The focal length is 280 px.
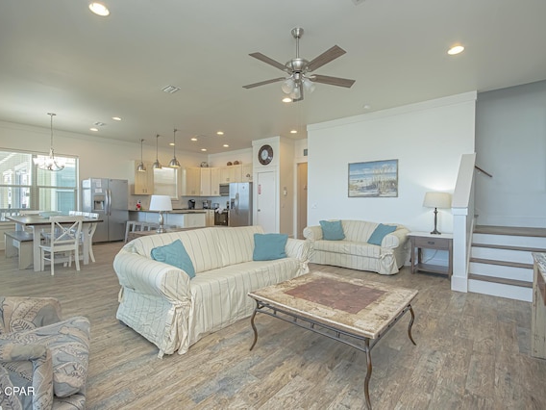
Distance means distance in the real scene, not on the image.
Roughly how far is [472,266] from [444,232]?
1.02 m

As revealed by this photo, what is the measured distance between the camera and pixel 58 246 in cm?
461

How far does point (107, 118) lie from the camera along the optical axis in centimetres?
592

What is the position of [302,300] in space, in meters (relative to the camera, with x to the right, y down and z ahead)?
(0.22, 0.73, 2.12)

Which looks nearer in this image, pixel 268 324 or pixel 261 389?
pixel 261 389

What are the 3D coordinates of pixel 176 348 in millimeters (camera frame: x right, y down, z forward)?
(-788, 1171, 2242)

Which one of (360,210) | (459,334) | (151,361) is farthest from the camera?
(360,210)

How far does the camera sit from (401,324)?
275 cm

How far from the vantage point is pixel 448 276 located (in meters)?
4.36

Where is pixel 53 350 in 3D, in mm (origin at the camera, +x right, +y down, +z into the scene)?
(-1022, 677, 1279)

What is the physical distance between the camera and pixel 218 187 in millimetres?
9530

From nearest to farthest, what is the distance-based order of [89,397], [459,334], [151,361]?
[89,397]
[151,361]
[459,334]

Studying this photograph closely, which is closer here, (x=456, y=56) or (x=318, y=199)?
(x=456, y=56)

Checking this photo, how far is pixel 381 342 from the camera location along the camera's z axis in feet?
7.92

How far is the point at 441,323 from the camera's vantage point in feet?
9.15

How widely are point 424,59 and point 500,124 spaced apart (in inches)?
118

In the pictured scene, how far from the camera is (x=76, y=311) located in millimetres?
3021

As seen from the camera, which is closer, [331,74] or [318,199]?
[331,74]

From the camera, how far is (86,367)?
1.30 meters

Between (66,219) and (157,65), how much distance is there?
324cm

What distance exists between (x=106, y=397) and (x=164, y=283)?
2.50 feet

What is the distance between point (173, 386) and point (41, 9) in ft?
11.2

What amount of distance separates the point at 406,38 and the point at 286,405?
356 centimetres
